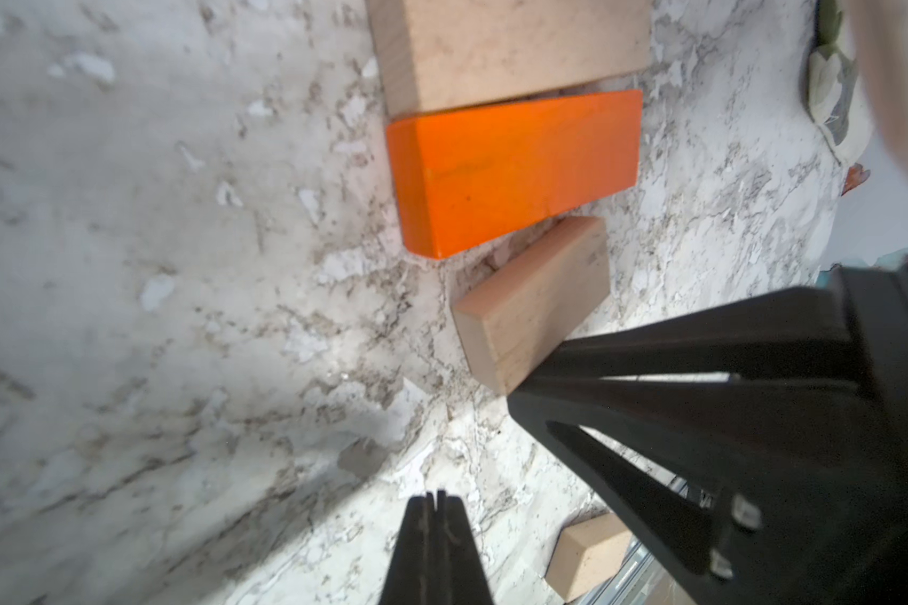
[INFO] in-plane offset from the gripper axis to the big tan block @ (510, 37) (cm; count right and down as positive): 1.9, -10.2
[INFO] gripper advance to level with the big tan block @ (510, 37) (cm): 3.5
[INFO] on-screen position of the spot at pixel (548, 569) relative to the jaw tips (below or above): below
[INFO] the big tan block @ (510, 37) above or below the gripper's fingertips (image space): above
